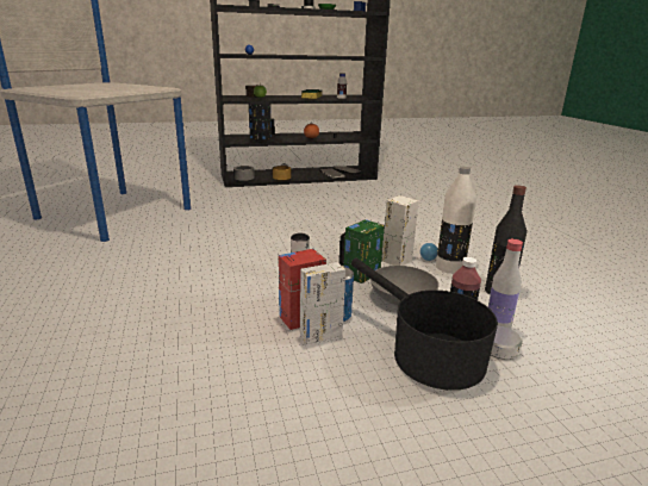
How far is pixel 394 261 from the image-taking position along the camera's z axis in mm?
1401

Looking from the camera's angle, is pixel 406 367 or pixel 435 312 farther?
pixel 435 312

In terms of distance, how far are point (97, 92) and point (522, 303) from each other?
1.441m

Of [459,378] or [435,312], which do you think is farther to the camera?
[435,312]

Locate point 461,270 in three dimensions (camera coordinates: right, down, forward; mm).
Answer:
(326, 67, 1086)

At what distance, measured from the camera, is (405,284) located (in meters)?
1.278

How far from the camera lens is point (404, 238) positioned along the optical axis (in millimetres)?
1367

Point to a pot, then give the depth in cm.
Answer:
(442, 323), 106.2 cm

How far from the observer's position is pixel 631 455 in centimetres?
76.7

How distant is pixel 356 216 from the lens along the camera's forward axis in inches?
71.38

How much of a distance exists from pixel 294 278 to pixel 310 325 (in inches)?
4.36

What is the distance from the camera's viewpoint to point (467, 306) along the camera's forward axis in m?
1.019

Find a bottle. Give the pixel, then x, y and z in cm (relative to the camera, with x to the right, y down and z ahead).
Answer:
(506, 286), at (40.6, 9.7, 101.9)

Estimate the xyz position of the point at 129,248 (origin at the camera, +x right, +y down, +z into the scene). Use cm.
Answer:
(-62.8, 1.8, 147.9)

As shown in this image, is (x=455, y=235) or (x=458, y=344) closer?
(x=458, y=344)

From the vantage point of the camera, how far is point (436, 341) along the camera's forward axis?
0.864 meters

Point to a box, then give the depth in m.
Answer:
(363, 247), 1.251 m

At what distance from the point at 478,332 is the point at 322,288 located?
0.357m

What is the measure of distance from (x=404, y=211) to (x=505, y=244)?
29.1 cm

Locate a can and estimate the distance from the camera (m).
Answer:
(506,343), 0.991 m

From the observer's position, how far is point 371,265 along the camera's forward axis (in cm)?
130.6
